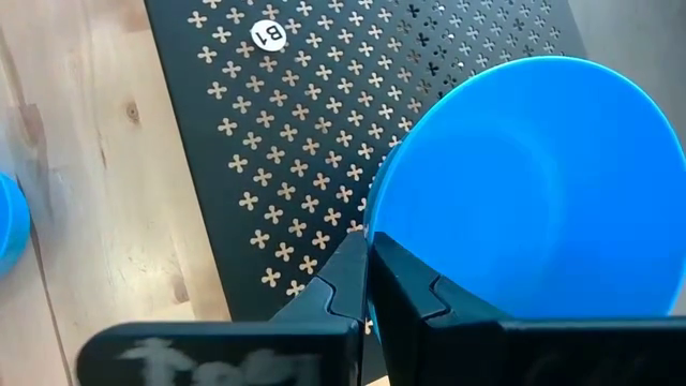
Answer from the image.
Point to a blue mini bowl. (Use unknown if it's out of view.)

[525, 193]

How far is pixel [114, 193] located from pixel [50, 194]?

~4.1 centimetres

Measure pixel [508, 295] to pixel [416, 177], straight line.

~6.7 centimetres

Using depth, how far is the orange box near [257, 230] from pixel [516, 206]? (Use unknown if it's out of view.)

unknown

